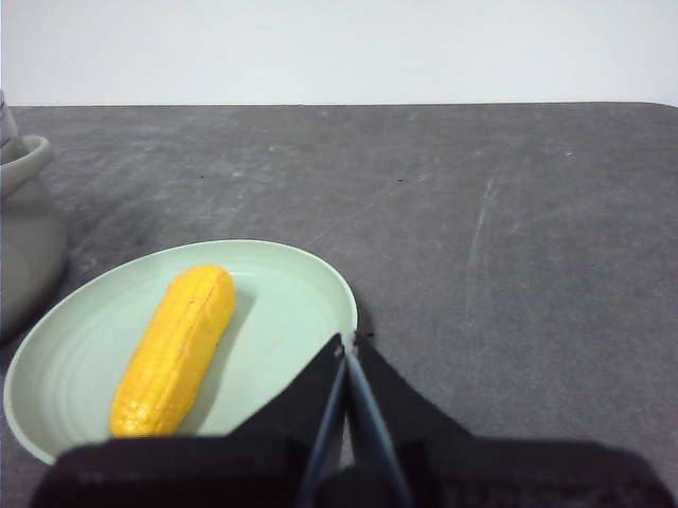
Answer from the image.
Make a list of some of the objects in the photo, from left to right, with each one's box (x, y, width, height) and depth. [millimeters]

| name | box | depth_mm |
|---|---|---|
| gray pot | [0, 104, 67, 237] | 313 |
| light green plate | [4, 240, 353, 224] | 285 |
| yellow corn cob | [110, 265, 125, 171] | 241 |

